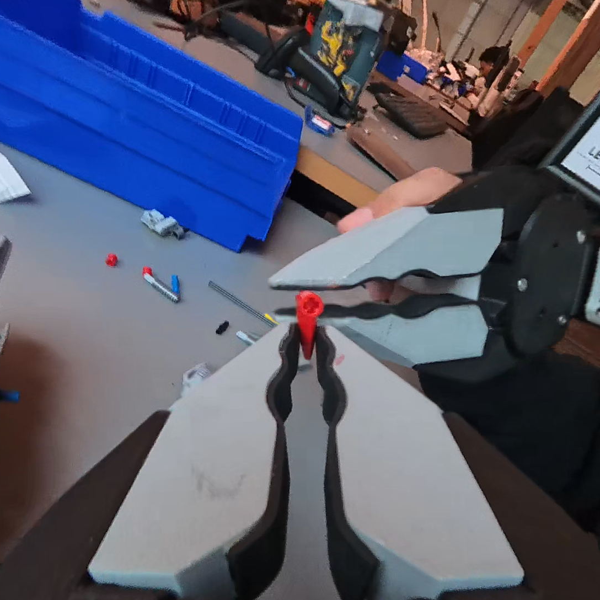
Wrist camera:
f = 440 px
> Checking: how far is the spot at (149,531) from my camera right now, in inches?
2.6
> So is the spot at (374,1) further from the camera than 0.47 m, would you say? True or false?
True
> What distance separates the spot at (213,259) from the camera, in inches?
17.3
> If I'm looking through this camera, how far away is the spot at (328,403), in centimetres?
10.6
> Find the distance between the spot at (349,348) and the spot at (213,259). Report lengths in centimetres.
34.0
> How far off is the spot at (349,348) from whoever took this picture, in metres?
0.116
